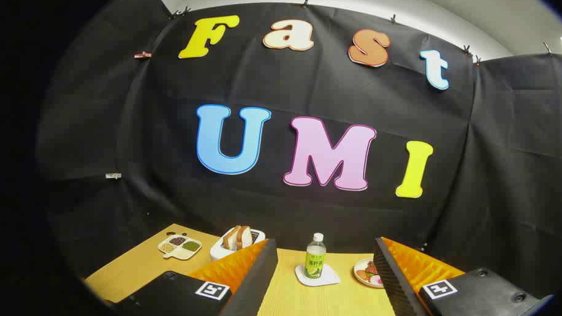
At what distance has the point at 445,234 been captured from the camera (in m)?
0.776

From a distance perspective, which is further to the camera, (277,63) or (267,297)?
(277,63)

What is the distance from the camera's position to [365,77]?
77.6 centimetres

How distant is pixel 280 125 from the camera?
32.48 inches

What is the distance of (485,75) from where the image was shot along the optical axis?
0.648 metres

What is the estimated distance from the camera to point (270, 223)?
870mm

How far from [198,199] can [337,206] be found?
2.161 ft

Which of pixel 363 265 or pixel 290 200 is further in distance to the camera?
pixel 290 200

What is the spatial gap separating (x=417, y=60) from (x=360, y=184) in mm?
802

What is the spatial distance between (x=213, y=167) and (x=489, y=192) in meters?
1.412

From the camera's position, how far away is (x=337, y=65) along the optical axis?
78.3 cm

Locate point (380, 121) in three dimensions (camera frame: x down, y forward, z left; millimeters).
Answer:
(-188, 783, -427)

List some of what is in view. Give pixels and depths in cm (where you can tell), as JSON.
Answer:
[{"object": "pale wooden table", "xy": [300, 312]}, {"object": "green-labelled bottle", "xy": [315, 257], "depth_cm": 53.3}]

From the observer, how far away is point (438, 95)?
74.2 centimetres

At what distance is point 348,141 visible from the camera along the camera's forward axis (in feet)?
2.626

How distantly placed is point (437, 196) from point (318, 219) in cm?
64.3

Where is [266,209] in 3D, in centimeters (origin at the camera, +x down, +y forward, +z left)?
(26.0, 86.5, 7.0)

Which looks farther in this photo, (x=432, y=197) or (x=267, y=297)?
(x=432, y=197)
